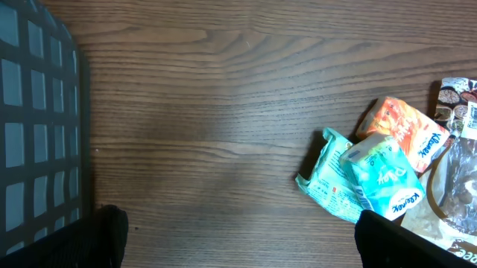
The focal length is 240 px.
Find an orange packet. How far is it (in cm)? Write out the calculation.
Location: (395, 119)
Opposite edges: (369, 111), (434, 153)
Apparent size = √((434 − 369)² + (153 − 111)²) = 77 px
True size ≈ 7.8 cm
Depth = focal length × true size / apparent size = 240 × 7.8 / 77 = 24.3 cm
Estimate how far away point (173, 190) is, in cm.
26.6
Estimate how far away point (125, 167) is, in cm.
26.3
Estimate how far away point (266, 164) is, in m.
0.270
